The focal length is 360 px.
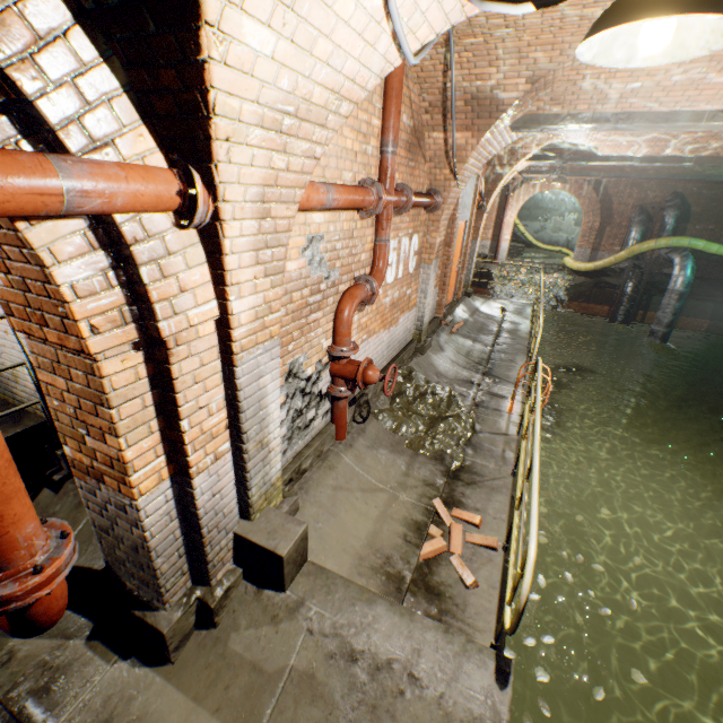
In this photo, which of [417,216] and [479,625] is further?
[417,216]

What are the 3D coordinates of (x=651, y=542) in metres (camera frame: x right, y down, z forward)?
(8.33, 5.22, 10.40)

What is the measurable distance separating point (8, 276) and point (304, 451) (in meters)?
2.81

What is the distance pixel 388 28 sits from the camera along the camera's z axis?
1948 mm

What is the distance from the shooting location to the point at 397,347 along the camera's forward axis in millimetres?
6438

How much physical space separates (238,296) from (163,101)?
99cm

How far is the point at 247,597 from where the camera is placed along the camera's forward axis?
296cm

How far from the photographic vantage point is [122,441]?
2053 millimetres

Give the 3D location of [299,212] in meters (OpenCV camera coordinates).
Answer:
(-0.51, -1.23, 2.99)

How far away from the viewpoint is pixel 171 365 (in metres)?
2.06

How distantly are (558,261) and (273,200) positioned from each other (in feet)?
85.2

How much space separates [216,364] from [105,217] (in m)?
1.02

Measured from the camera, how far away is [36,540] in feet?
5.00

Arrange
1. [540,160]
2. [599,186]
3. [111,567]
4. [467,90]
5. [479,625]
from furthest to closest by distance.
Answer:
[599,186], [540,160], [467,90], [479,625], [111,567]

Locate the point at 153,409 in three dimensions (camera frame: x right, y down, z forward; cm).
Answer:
(-126, 29, 219)

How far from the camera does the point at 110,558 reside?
279cm

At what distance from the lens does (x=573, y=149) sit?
8695mm

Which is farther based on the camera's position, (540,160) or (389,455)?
(540,160)

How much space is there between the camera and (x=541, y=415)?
616 inches

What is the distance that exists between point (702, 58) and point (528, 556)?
5017 mm

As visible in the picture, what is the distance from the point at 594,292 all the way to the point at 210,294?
60.5 ft

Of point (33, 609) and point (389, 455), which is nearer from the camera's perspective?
point (33, 609)

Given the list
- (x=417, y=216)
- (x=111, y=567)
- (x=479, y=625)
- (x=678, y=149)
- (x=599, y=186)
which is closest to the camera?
(x=111, y=567)
